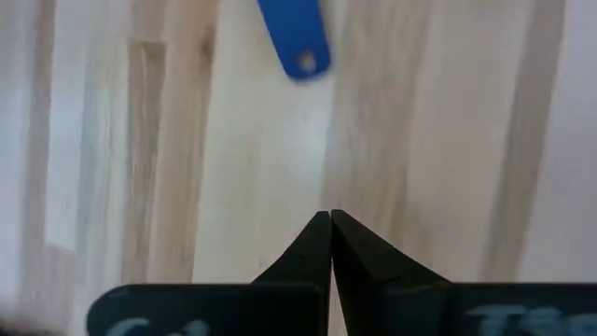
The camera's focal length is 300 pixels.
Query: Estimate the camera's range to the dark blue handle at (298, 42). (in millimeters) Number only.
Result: 170
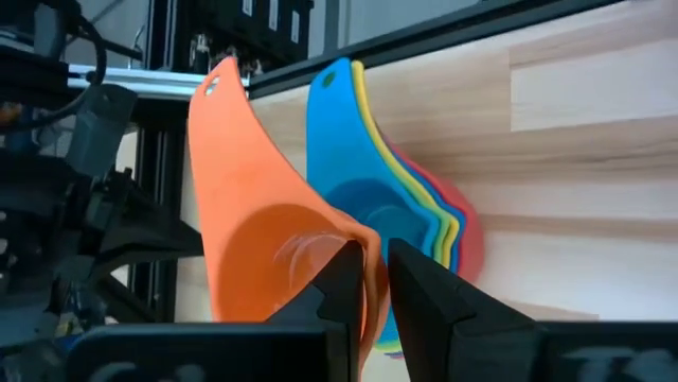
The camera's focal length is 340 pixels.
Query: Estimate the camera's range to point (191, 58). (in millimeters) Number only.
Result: 382
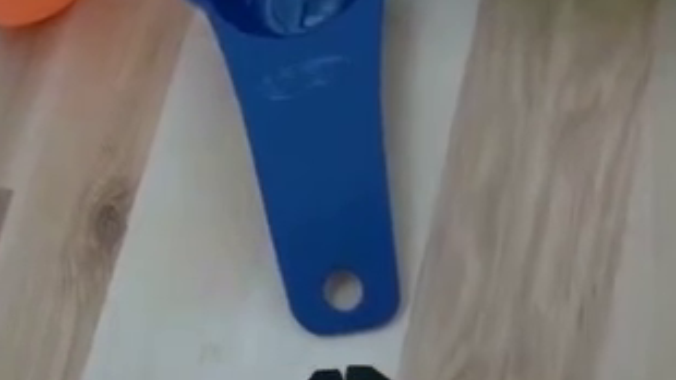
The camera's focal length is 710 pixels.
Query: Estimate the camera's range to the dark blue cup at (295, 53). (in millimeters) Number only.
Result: 189
